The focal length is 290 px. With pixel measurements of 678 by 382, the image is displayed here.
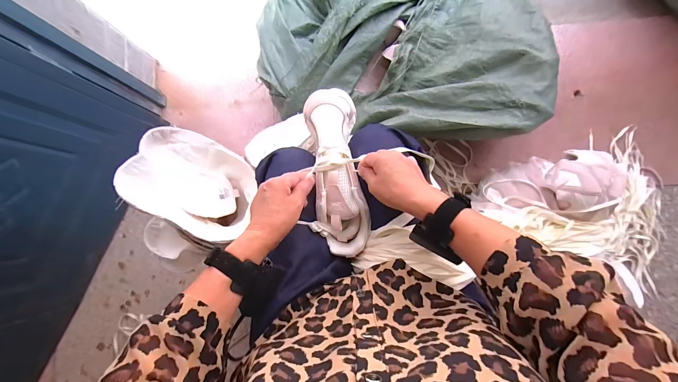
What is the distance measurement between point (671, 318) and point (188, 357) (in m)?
1.194

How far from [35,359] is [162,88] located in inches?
36.37

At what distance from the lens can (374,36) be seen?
2.364 feet

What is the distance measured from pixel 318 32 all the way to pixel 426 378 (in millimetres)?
787

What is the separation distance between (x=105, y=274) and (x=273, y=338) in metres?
0.920

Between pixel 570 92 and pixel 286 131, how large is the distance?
0.854 meters

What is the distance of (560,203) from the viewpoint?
26.97 inches

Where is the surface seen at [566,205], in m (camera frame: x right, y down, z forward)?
(0.529, 0.033, 0.675)

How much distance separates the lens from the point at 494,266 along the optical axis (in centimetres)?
27.0

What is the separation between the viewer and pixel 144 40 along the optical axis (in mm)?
1004

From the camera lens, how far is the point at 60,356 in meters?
0.916

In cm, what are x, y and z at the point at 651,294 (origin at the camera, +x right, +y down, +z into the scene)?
(86.8, 28.7, 80.6)

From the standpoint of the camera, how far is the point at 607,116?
860 millimetres

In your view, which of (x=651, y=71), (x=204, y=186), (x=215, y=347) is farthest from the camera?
(x=651, y=71)

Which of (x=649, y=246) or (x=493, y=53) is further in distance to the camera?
(x=649, y=246)

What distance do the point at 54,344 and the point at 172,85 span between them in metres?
0.906

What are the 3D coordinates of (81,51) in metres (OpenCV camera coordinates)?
(-0.646, -0.349, 0.727)

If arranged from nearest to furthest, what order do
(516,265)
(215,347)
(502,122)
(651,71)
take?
(516,265), (215,347), (502,122), (651,71)

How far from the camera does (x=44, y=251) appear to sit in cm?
77.3

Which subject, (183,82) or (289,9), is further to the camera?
(183,82)

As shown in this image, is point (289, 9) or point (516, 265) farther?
point (289, 9)

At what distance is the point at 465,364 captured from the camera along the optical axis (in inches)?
8.07

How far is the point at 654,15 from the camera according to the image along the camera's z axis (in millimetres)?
876
